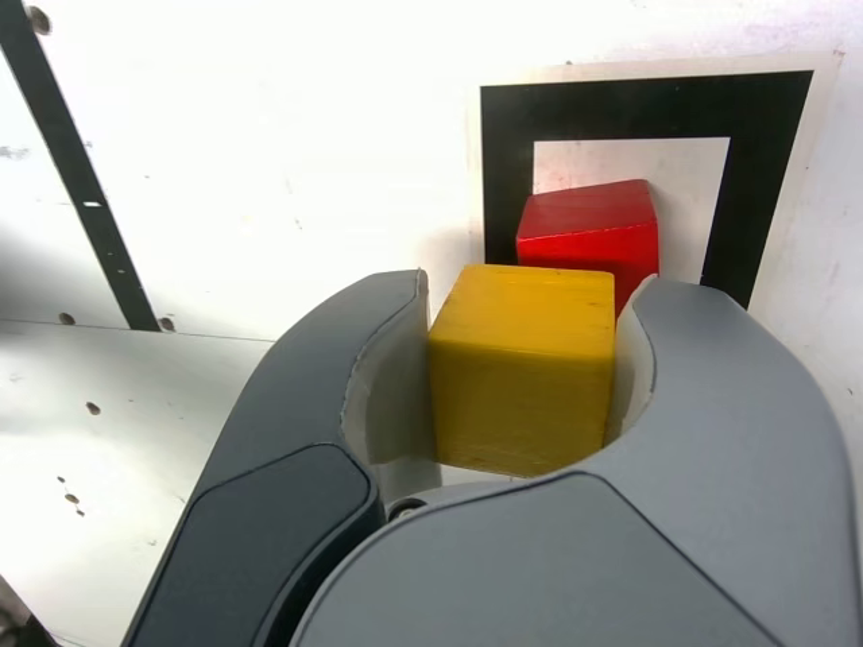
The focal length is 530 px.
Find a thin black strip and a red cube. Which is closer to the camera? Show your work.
Thin black strip: pixel (24, 57), depth: about 20.7 cm
Red cube: pixel (588, 228), depth: about 15.1 cm
Compare the depths: 15.1 < 20.7
Closer: red cube
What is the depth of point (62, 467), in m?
0.37
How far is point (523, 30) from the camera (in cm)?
16.3
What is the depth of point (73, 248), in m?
0.26
